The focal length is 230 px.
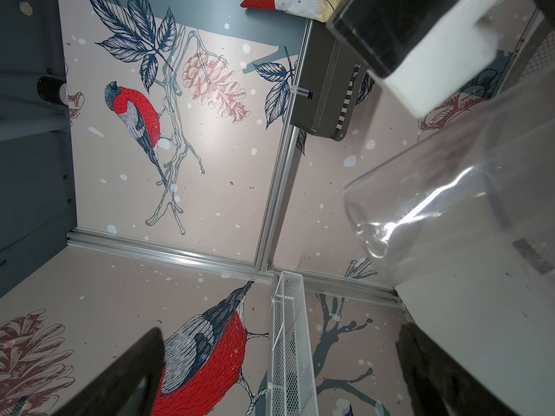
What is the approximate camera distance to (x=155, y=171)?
609 millimetres

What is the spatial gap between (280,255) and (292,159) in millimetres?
272

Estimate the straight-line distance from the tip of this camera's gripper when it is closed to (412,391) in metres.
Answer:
0.051

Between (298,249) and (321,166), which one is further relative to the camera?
(298,249)

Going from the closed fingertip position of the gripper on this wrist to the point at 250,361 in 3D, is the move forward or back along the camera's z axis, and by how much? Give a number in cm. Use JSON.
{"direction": "forward", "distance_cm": 40.1}

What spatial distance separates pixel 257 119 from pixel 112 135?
1.195 feet

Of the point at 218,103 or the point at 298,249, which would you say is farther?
the point at 298,249

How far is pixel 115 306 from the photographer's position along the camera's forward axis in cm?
52.9

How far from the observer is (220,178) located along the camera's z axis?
0.617 m

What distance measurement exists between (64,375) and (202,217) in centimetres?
38.4

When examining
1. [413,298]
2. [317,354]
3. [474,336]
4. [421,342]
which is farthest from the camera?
[413,298]

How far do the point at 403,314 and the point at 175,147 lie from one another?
30.97 inches

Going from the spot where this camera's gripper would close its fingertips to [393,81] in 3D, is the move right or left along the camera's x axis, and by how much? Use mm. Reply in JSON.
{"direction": "right", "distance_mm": 36}

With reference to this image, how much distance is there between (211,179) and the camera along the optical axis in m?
0.618

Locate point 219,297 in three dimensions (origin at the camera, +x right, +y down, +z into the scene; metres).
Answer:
(-0.153, 0.218, 0.616)

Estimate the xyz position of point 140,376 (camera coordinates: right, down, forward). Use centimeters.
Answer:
(-4.8, 5.5, 8.3)

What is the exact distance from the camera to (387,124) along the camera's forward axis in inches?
22.30

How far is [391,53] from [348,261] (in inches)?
27.60

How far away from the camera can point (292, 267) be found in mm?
725

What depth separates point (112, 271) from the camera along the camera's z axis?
603 mm

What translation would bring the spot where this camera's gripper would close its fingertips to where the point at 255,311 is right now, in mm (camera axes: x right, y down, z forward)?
(-57, 199, 510)

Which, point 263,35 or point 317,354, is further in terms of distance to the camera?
point 317,354

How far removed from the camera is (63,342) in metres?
0.447

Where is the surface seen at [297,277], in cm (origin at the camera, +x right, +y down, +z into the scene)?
(5.0, 16.0, 57.7)

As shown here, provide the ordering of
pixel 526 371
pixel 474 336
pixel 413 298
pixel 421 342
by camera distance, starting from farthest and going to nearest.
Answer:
1. pixel 413 298
2. pixel 474 336
3. pixel 526 371
4. pixel 421 342

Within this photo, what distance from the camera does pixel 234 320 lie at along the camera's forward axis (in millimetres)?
573

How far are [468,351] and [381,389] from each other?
18.7cm
